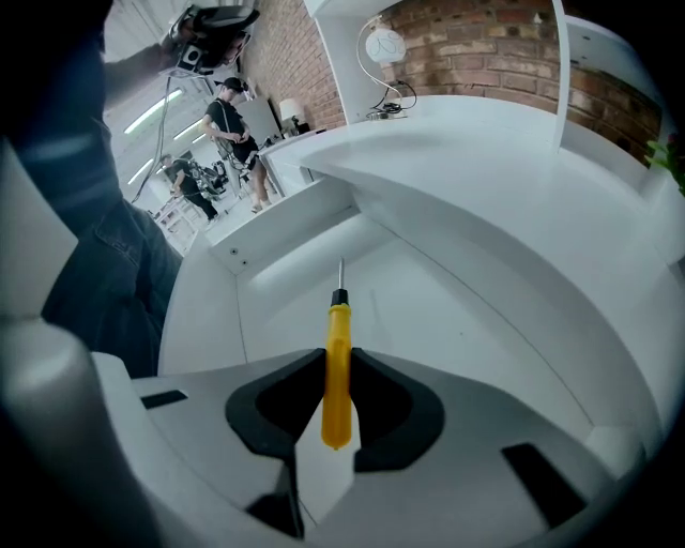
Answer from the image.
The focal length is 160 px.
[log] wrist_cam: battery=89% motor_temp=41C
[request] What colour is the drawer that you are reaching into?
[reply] The drawer is white.
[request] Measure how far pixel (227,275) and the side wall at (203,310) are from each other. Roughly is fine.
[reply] 13 cm.
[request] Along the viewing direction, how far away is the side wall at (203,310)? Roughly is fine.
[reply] 16 cm.
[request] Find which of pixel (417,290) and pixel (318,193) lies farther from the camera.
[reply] Pixel (318,193).
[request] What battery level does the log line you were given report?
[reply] It reports 89%.
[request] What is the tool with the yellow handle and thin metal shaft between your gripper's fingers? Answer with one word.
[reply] Screwdriver
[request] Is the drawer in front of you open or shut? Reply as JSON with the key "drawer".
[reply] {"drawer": "open"}
